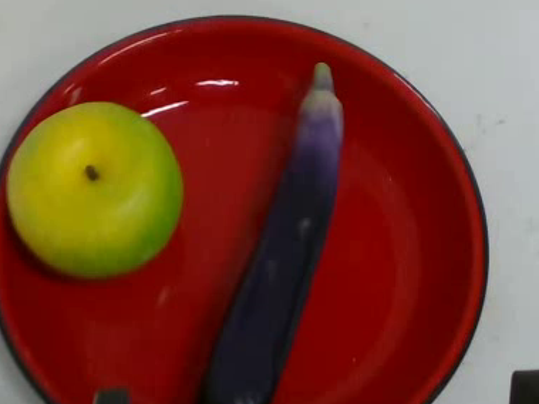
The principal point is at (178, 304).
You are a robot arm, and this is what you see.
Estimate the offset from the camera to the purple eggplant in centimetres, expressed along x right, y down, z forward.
[4.6, -1.6, 40.0]

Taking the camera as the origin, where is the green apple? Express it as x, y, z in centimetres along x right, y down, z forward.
[-3.7, -5.2, 38.7]

